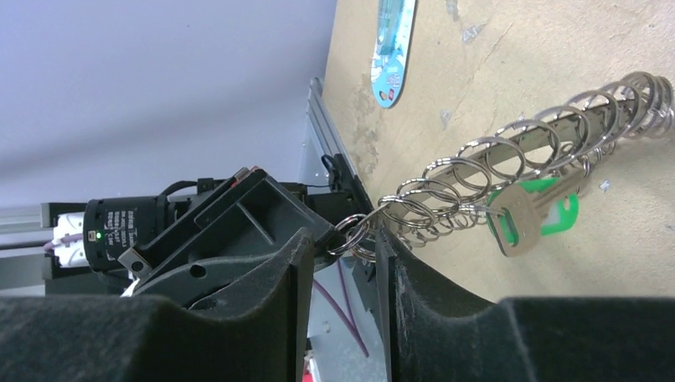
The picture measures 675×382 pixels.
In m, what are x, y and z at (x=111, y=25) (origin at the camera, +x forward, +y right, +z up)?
(0.533, -0.326, 0.239)

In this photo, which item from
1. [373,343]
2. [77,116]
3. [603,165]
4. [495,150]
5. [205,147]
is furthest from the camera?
[205,147]

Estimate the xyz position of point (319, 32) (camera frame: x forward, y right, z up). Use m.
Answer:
(0.619, -0.030, 0.268)

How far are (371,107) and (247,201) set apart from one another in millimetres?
291

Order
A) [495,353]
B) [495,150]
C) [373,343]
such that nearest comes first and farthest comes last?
[495,353] < [495,150] < [373,343]

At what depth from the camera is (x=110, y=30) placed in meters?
0.537

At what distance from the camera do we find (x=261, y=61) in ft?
2.065

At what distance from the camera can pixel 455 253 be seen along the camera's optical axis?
1.045 ft

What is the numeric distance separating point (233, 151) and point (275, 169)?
0.352ft

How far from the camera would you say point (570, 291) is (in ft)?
0.695

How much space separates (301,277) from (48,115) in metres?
0.689

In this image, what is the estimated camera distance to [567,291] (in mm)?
213

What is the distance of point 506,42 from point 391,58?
0.551 ft

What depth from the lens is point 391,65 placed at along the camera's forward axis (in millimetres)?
400

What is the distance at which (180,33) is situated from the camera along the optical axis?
0.566 meters

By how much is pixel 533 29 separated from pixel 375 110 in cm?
24.0

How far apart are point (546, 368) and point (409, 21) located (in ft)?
1.242

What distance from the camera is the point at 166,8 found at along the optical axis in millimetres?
537

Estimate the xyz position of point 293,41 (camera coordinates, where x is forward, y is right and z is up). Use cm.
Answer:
(61.9, -7.4, 25.2)

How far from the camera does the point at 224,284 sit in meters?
0.190

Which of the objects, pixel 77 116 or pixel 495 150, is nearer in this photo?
pixel 495 150

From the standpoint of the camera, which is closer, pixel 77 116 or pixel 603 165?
pixel 603 165

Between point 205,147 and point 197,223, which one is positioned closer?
point 197,223
